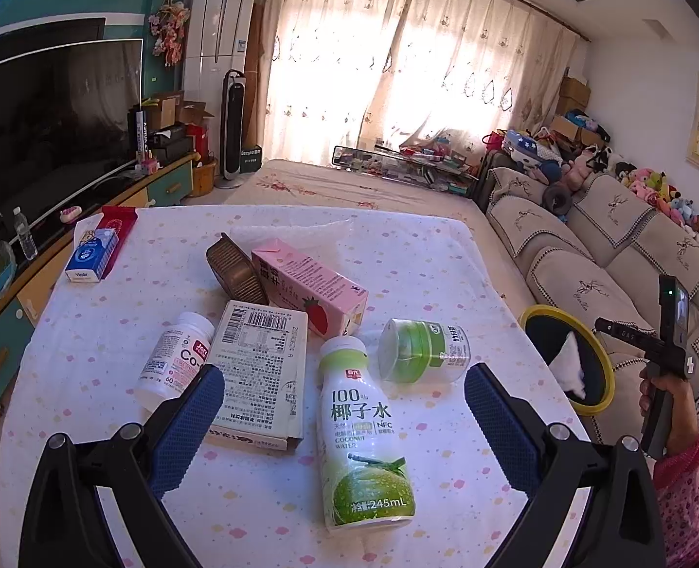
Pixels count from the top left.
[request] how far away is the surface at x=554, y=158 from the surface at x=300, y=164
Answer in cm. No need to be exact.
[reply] 211cm
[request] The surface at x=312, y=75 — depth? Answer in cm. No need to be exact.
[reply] 219cm
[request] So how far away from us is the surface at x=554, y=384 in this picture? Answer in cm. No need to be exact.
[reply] 28cm
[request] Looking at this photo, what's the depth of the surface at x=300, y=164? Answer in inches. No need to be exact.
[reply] 92in
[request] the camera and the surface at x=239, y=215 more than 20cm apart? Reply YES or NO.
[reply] YES
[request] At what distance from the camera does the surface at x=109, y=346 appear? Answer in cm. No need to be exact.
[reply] 21cm
